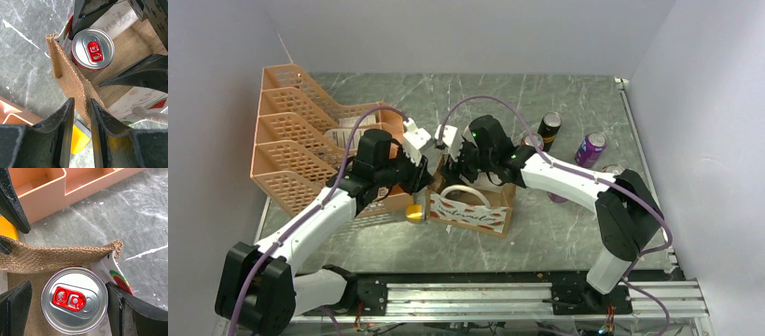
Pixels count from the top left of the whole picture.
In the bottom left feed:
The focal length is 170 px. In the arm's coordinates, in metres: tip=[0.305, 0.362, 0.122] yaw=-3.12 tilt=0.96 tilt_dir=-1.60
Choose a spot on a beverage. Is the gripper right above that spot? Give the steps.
Beverage: at (74, 300)
Going straight down, the gripper lands at: (71, 283)
Error right in the picture ≈ 0.002 m
Error up in the picture ≈ -0.012 m
Picture right, in the arm's axes = (cos(yaw), sin(yaw)) = (cos(-3.12), sin(-3.12)) = (-1.000, -0.022)
Picture up, in the arm's axes = (-sin(yaw), cos(yaw)) = (0.022, -1.000)
Move = error right * picture right + error up * picture up = 0.002 * (-1.000, -0.022) + (-0.012) * (0.022, -1.000) = (-0.002, 0.012) m
Target = tip + move = (0.305, 0.362) + (-0.002, 0.012) = (0.303, 0.374) m
Distance to move = sqrt((-0.002)^2 + 0.012^2) = 0.012 m
Lined up (within 0.02 m)? 0.012 < 0.02, so yes
